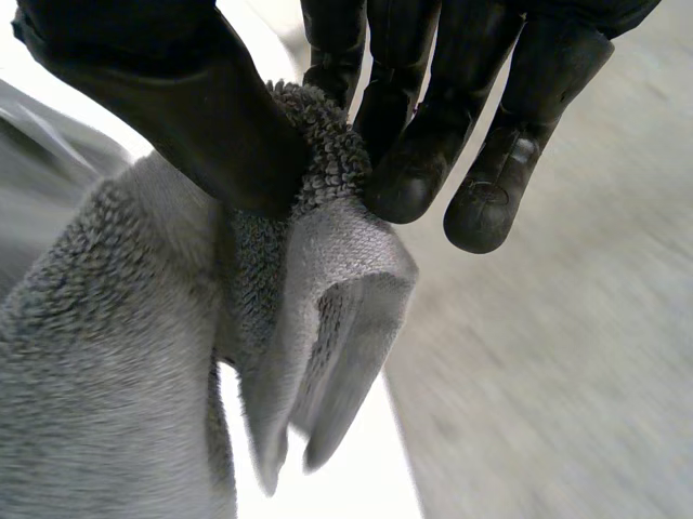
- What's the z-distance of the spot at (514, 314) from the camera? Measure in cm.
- approximately 59.2 centimetres
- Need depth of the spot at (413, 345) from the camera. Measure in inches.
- approximately 25.7 inches
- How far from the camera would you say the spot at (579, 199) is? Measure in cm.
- approximately 57.8 centimetres
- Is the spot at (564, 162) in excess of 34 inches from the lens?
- no
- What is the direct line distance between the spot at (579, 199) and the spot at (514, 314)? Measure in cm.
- approximately 18.0 centimetres
